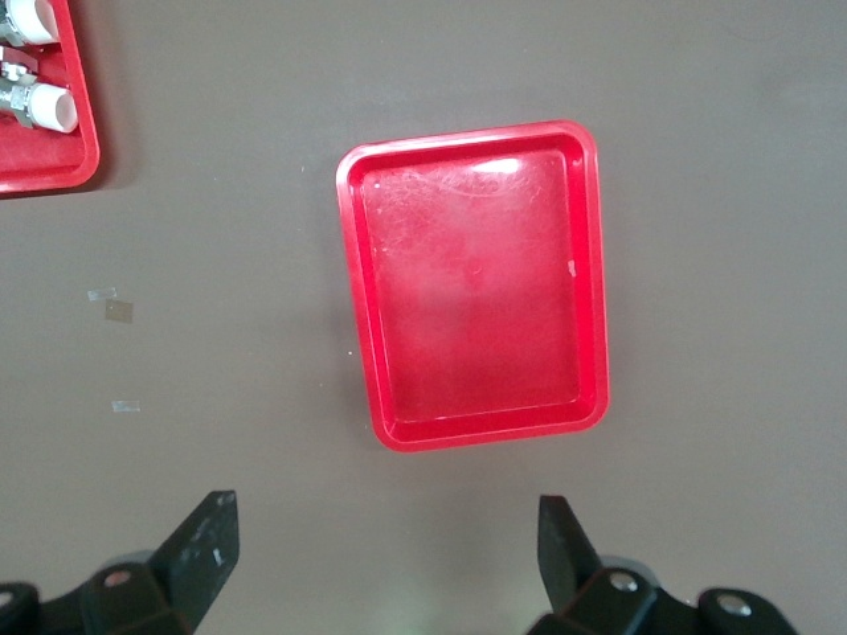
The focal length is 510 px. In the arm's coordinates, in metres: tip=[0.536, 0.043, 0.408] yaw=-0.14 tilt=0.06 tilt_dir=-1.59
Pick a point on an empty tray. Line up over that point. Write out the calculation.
Empty tray: pixel (477, 304)
Where the gripper would land: (410, 309)
Gap right in the image ≈ 0.073 m
Gap up in the image ≈ 0.004 m
Image right, in the arm's axes = (cos(yaw), sin(yaw)) = (cos(-0.14), sin(-0.14)) = (0.990, -0.140)
Image up, in the arm's axes = (-sin(yaw), cos(yaw)) = (0.140, 0.990)
Move = gap right * image right + gap up * image up = 0.073 * (0.990, -0.140) + 0.004 * (0.140, 0.990) = (0.073, -0.006) m
New position = tip + move = (0.536, 0.043) + (0.073, -0.006) = (0.609, 0.037) m
Distance to move = sqrt(0.073^2 + (-0.006)^2) = 0.073 m
Already lined up (within 0.02 m)? 0.073 >= 0.02, so no
